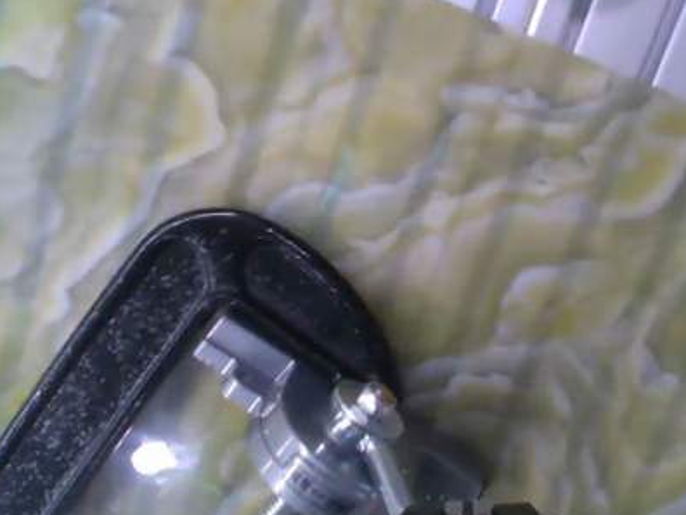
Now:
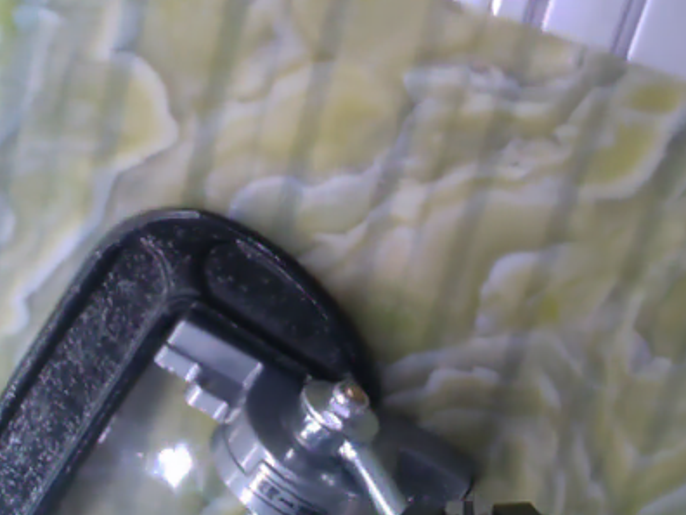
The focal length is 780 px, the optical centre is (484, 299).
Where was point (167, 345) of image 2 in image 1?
[205, 340]
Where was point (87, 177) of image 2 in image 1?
[136, 174]
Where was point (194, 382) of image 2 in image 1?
[231, 376]
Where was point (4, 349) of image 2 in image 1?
[45, 335]
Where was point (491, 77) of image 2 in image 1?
[524, 97]
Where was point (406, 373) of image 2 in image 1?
[427, 376]
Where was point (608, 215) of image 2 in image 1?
[627, 235]
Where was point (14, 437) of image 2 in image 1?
[49, 422]
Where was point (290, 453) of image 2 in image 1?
[321, 447]
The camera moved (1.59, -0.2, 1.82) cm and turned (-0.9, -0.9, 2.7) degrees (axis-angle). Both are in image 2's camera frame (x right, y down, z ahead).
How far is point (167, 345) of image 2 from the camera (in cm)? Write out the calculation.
Match in image 1: (205, 340)
Lens distortion: small
Without the rotation = (205, 340) rotated by (0.9, 0.9, -2.7) degrees = (221, 340)
Parallax in x = 221 - 167 = 54 px
Pixels from centre = 221 - 484 = -263 px
Depth = (focal length * move right - pixels from centre * move ahead) / parallax = (780 * 1.59 - (-263) * 1.82) / 54 = (1240.2 - (-478.66)) / 54 = 1718.86 / 54 = 31.8 cm
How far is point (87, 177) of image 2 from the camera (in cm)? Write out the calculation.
Match in image 1: (136, 174)
Lens distortion: small
Without the rotation = (136, 174) rotated by (0.9, 0.9, -2.7) degrees = (144, 179)
Parallax in x = 144 - 87 = 57 px
Pixels from centre = 144 - 484 = -340 px
Depth = (focal length * move right - pixels from centre * move ahead) / parallax = (780 * 1.59 - (-340) * 1.82) / 57 = (1240.2 - (-618.8)) / 57 = 1859 / 57 = 32.6 cm
